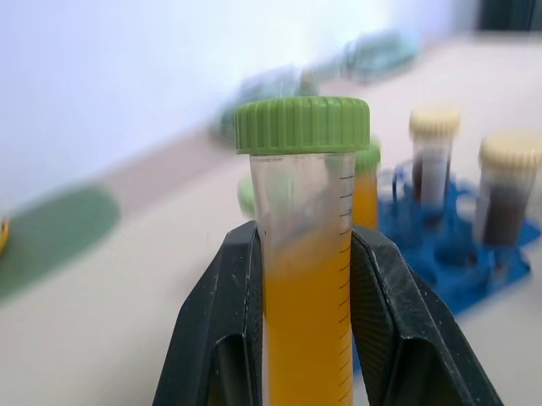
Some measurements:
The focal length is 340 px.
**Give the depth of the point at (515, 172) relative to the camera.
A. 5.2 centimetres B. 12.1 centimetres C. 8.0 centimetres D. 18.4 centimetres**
D

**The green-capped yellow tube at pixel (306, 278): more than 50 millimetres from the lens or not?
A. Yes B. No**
A

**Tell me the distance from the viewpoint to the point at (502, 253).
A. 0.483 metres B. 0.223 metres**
B

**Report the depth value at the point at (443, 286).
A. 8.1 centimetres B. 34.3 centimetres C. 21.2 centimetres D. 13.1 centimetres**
C

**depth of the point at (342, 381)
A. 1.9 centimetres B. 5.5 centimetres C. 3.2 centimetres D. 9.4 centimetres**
D

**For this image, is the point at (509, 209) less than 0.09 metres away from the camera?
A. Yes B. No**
B

